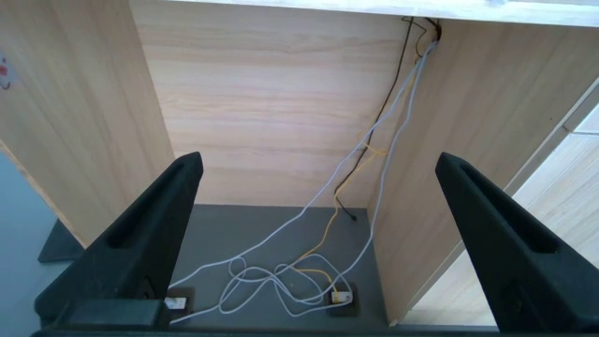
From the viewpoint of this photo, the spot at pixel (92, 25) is 60 centimetres away.
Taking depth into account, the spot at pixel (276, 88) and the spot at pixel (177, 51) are 27 centimetres apart.
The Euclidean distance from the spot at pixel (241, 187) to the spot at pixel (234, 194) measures 5 centimetres.
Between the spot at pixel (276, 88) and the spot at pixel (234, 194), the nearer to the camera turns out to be the spot at pixel (276, 88).
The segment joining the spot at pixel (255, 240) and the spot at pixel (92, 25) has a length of 78 centimetres.
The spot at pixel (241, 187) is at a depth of 117 centimetres.
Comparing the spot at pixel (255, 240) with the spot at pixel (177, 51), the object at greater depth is the spot at pixel (255, 240).
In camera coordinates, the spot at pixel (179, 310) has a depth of 99 centimetres.
